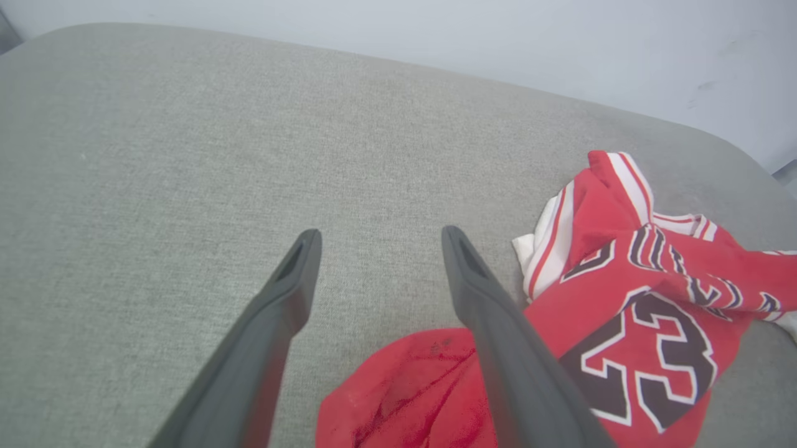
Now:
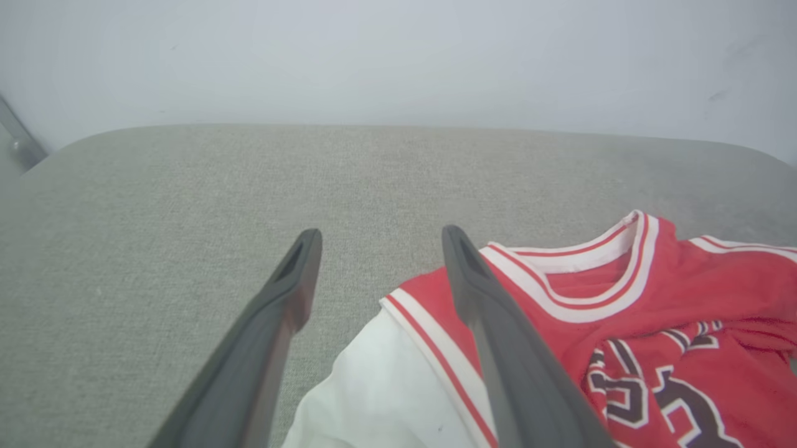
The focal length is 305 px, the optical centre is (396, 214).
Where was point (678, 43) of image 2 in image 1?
[676, 25]
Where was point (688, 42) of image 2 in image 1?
[686, 25]
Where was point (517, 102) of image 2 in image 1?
[512, 60]
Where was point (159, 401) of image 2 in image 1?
[137, 249]
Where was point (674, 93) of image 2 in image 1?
[664, 76]
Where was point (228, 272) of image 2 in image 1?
[209, 156]
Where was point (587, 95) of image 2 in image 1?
[581, 64]
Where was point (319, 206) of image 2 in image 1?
[302, 114]
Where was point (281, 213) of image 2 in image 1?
[264, 114]
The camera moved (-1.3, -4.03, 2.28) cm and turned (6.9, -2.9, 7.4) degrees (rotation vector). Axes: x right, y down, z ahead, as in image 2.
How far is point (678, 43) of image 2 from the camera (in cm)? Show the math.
In image 1: (676, 25)
Lens distortion: too large to triangulate
Depth by eye ≈ 53.6 cm
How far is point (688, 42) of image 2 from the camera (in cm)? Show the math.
In image 1: (686, 25)
Lens distortion: too large to triangulate
Depth by eye ≈ 53.4 cm
